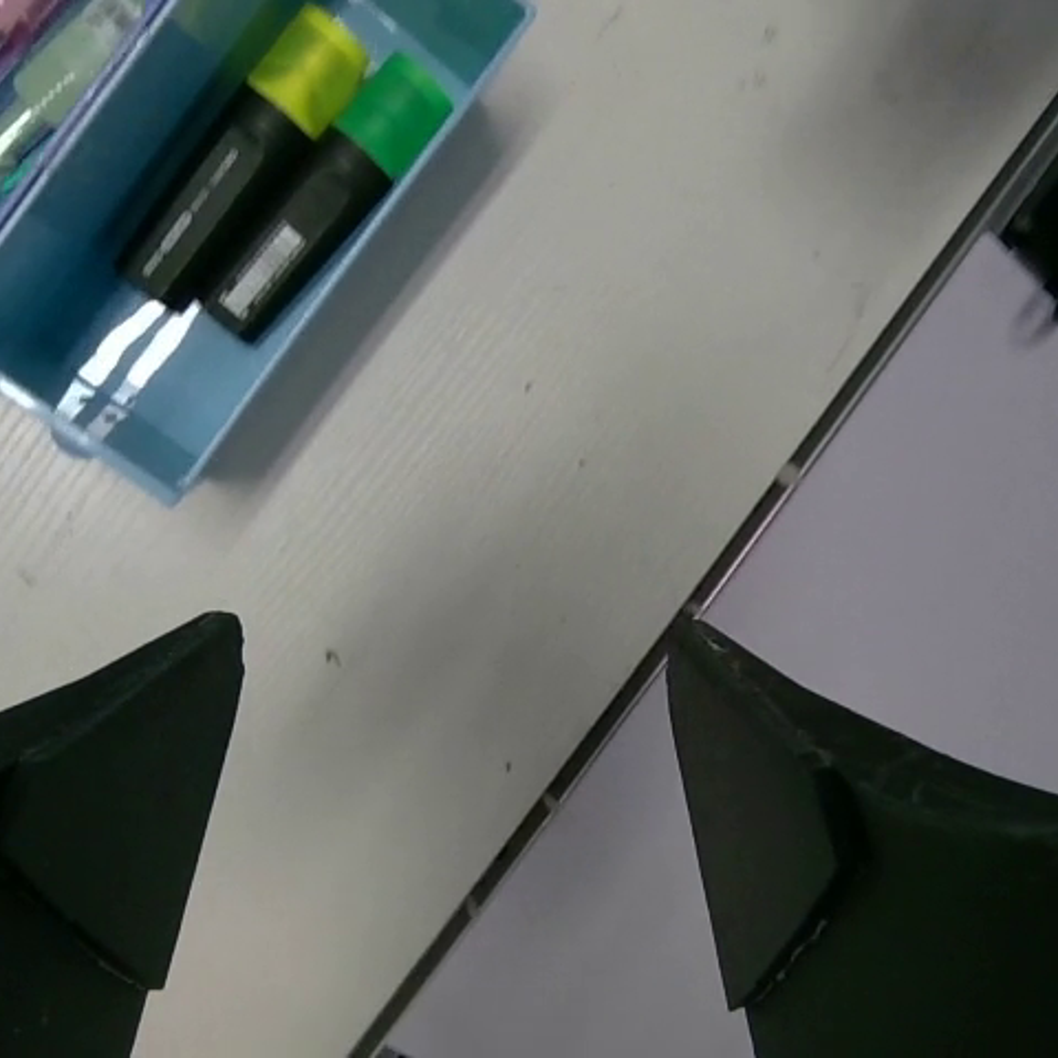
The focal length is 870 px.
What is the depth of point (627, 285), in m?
0.32
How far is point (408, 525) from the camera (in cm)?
31.7
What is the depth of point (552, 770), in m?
0.34
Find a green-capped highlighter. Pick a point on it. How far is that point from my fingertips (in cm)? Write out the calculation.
Where the fingertips would meet: pixel (450, 634), depth ≈ 14.9 cm
Green-capped highlighter: pixel (397, 111), depth ≈ 27.5 cm
Forward = object depth - fingertip depth = 27.5 - 14.9 = 12.6 cm
Right of the fingertips ≈ -2.1 cm
Down from the fingertips ≈ -15.3 cm
Straight-line distance = √(forward² + right² + down²) = √(12.6² + (-2.1)² + (-15.3)²) = 19.9 cm
